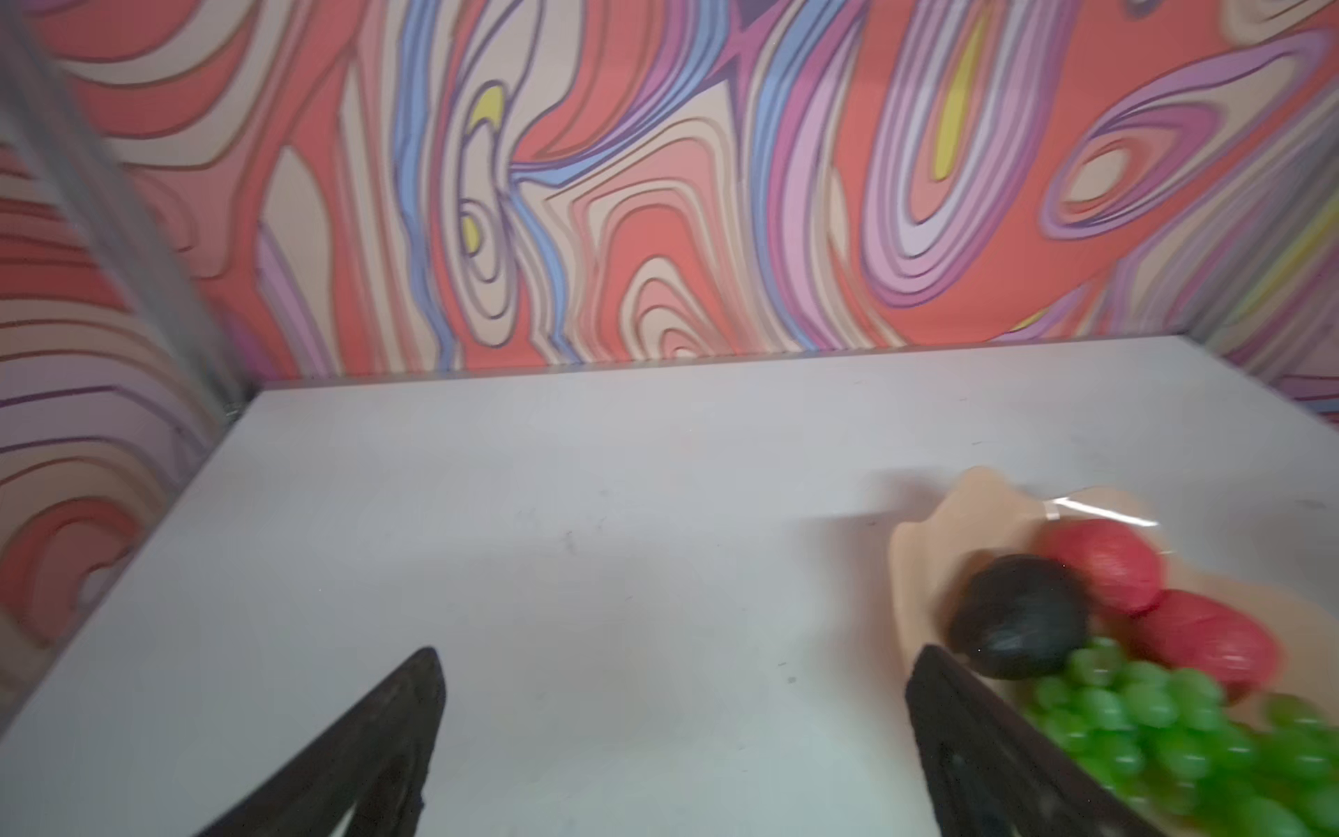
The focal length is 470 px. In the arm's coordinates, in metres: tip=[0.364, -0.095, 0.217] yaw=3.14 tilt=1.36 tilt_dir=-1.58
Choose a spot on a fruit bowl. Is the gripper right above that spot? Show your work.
Fruit bowl: pixel (987, 518)
Spot straight below the gripper: below the picture
Error right in the picture ≈ 0.244 m
Error up in the picture ≈ 0.179 m
Picture right, in the arm's axes = (cos(yaw), sin(yaw)) = (cos(3.14), sin(3.14)) = (-1.000, 0.002)
Picture up, in the arm's axes = (-sin(yaw), cos(yaw)) = (-0.002, -1.000)
Move = error right × picture right + error up × picture up = 0.244 × (-1.000, 0.002) + 0.179 × (-0.002, -1.000) = (-0.244, -0.179) m
Target = tip + move = (0.364, -0.095) + (-0.244, -0.179) = (0.120, -0.274) m
Distance to move = √((-0.244)² + (-0.179)²) = 0.303 m
Lined up (within 0.02 m)? 0.303 ≥ 0.02, so no
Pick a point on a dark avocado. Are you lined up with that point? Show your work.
Dark avocado: pixel (1020, 620)
Spot straight below the gripper: below the picture
Error right in the picture ≈ 0.212 m
Error up in the picture ≈ 0.097 m
Picture right, in the arm's axes = (cos(yaw), sin(yaw)) = (cos(3.14), sin(3.14)) = (-1.000, 0.002)
Picture up, in the arm's axes = (-sin(yaw), cos(yaw)) = (-0.002, -1.000)
Move = error right × picture right + error up × picture up = 0.212 × (-1.000, 0.002) + 0.097 × (-0.002, -1.000) = (-0.212, -0.097) m
Target = tip + move = (0.364, -0.095) + (-0.212, -0.097) = (0.152, -0.192) m
Distance to move = √((-0.212)² + (-0.097)²) = 0.233 m
Lined up (within 0.02 m)? 0.233 ≥ 0.02, so no
